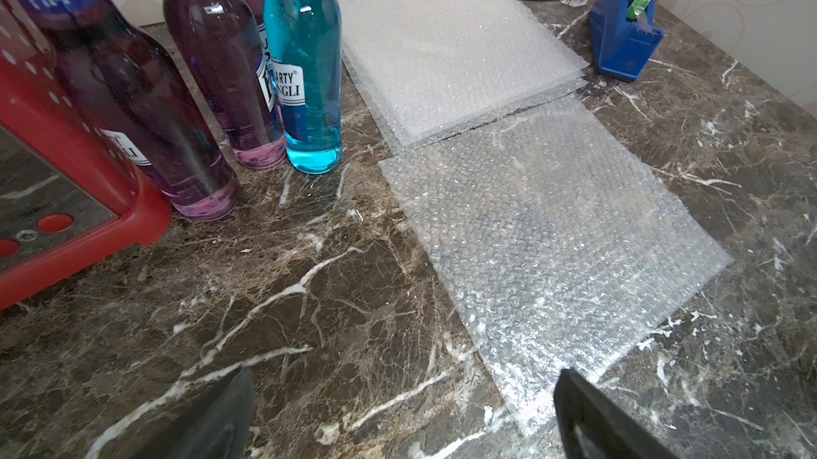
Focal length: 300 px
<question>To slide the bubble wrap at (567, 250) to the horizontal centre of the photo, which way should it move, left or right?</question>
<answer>left</answer>
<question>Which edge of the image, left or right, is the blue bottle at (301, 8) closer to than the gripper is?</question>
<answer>left</answer>
